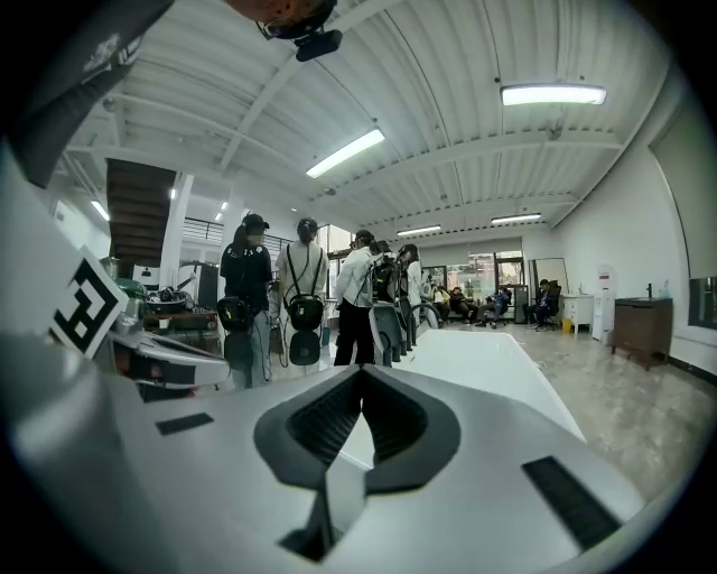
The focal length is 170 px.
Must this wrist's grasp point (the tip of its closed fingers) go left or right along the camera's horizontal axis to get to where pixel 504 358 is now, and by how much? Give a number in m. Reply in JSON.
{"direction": "right", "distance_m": 0.833}

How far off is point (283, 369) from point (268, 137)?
314.8cm

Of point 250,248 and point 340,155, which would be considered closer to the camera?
point 250,248

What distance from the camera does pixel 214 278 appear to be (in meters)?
2.40

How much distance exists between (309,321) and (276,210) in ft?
11.35

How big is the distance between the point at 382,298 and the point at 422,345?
0.51 metres

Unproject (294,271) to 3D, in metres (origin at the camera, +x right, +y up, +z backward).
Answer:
(-0.534, 0.089, -1.326)

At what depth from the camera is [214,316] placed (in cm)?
236.3

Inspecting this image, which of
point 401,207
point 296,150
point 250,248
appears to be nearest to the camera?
point 250,248

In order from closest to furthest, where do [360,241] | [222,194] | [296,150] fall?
[360,241], [296,150], [222,194]

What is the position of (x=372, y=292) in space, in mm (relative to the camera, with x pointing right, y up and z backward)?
(109, -78, -1420)

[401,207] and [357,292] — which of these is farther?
[401,207]

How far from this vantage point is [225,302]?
1.03 m

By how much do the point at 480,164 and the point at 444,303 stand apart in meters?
3.54

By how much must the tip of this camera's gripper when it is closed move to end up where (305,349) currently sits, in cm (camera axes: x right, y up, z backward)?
(-43.3, -48.6, -117.9)

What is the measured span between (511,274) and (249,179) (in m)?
6.80

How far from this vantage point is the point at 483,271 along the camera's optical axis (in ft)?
14.05

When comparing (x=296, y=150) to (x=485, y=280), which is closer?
(x=296, y=150)

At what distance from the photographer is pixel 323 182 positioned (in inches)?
116.47

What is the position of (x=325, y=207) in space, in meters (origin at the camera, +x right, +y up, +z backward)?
(-0.823, 1.807, -3.847)

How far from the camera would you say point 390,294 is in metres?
1.45

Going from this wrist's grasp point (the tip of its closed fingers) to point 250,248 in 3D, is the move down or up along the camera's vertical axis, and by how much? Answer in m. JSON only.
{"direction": "up", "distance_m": 0.326}

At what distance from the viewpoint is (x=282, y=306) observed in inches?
53.01

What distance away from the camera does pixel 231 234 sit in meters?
2.38

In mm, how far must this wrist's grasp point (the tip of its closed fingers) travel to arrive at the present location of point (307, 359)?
1378

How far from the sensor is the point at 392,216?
4.42m

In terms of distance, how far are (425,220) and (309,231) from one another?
371.9cm
